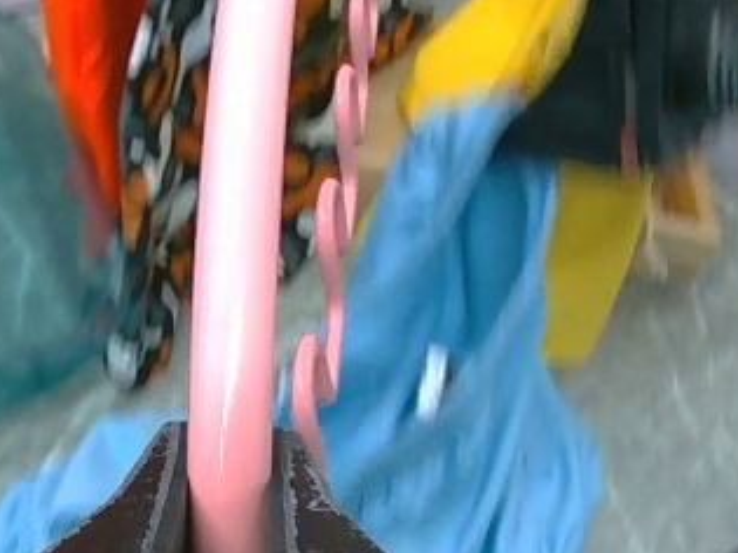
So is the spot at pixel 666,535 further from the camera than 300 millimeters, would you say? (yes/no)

yes

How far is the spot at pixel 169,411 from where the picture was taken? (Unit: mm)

around 593 millimeters

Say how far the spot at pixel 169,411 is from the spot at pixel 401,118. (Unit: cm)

around 37.9 centimeters

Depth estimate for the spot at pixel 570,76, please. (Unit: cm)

around 42.5 centimeters

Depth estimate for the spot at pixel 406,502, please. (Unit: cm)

around 55.7 centimeters

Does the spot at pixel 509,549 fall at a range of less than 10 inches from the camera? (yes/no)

no

